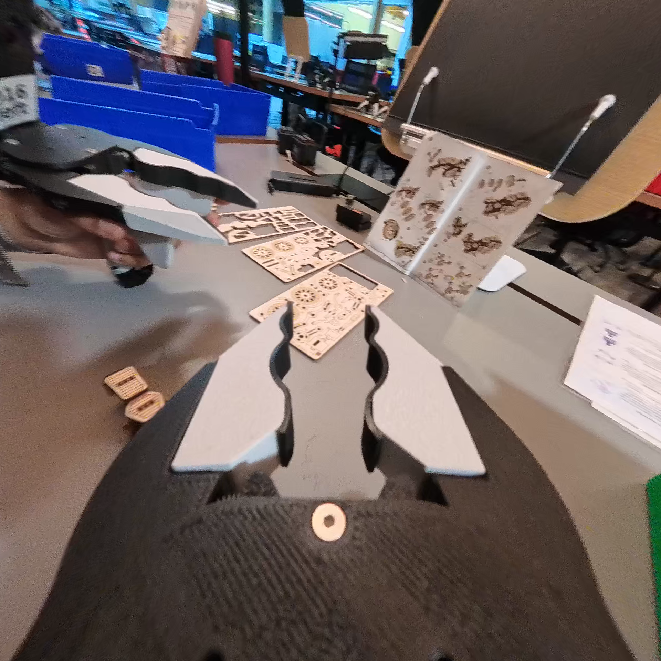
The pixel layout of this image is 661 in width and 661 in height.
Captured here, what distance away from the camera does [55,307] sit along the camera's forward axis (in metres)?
0.252

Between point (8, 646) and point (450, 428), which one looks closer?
point (450, 428)

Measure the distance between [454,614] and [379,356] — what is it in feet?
0.220

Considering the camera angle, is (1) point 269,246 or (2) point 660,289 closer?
(1) point 269,246

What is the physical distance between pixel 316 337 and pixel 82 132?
0.248 meters

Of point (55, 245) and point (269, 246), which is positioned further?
point (269, 246)

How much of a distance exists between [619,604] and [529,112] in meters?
0.441

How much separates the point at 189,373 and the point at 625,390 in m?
0.438

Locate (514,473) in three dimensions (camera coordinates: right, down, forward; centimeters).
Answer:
(4.1, 3.2, 6.2)

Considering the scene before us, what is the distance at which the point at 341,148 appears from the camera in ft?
8.041

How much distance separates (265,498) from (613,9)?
20.07 inches

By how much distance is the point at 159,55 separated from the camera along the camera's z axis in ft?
2.693

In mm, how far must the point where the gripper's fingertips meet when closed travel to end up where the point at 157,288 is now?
233

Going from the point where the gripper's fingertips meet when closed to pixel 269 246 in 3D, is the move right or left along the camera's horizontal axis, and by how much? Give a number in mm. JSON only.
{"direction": "left", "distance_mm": 87}

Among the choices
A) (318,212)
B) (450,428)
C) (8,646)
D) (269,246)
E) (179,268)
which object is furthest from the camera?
(318,212)

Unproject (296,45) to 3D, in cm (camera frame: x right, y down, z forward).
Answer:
(-27.0, -226.9, 220.7)

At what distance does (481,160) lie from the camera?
0.327 meters

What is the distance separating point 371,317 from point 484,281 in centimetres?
37.8

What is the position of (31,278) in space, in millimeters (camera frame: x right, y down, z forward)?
(-295, -51, 273)

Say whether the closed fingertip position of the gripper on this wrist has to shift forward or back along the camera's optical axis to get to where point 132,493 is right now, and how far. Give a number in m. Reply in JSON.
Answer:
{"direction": "back", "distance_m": 0.095}

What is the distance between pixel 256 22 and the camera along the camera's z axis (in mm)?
4751

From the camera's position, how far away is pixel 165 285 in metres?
0.299

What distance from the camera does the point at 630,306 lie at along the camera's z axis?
45.3cm

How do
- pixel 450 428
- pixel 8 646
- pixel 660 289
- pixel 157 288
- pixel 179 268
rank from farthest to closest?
pixel 660 289, pixel 179 268, pixel 157 288, pixel 8 646, pixel 450 428

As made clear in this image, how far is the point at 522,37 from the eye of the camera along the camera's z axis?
1.055 feet

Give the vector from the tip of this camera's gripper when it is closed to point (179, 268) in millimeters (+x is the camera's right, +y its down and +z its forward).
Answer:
(-176, -58, 172)

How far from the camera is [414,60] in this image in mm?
401
